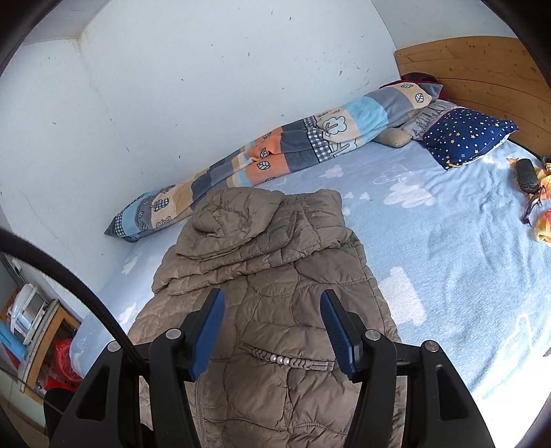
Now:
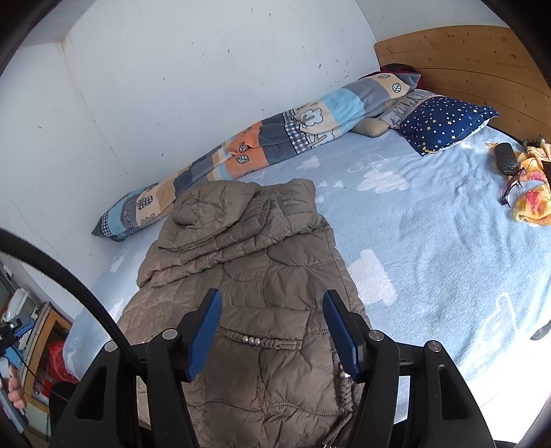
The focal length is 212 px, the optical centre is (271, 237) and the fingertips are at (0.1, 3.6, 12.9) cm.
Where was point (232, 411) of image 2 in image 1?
[257, 430]
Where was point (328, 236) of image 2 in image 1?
[359, 252]
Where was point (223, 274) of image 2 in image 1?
[247, 287]
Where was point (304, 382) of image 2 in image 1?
[336, 403]
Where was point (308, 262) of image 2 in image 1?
[341, 280]
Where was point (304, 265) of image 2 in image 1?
[336, 283]
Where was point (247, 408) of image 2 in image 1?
[273, 427]
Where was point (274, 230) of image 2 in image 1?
[303, 243]
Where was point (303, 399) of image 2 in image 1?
[333, 420]
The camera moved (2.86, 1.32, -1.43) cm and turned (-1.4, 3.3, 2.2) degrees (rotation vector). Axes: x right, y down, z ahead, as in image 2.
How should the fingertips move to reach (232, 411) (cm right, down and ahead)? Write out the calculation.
Same point in image 1: (257, 430)
Lens distortion: too large to triangulate
Estimated depth: about 18.8 cm
Right of the camera: about -4.7 cm
Down from the camera: about 21.2 cm
Offset = (right, down, depth) - fingertips = (-4.7, 21.2, 18.8) - (0.1, 3.6, 12.9) = (-4.8, 17.6, 5.9) cm
Between the fingers? no
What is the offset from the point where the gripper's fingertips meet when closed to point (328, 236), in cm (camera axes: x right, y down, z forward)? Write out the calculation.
Same point in image 1: (359, 252)
Lens distortion: too large to triangulate
Estimated depth: about 33.4 cm
Right of the camera = (x - centre x) * depth / focal length = (328 - 271) * 33.4 / 212 = 9.0 cm
Down from the camera = (y - centre y) * depth / focal length = (236 - 237) * 33.4 / 212 = -0.2 cm
Offset = (right, down, depth) - fingertips = (9.0, -0.2, 33.4) - (0.1, 3.6, 12.9) = (8.9, -3.8, 20.5) cm
Between the fingers? no
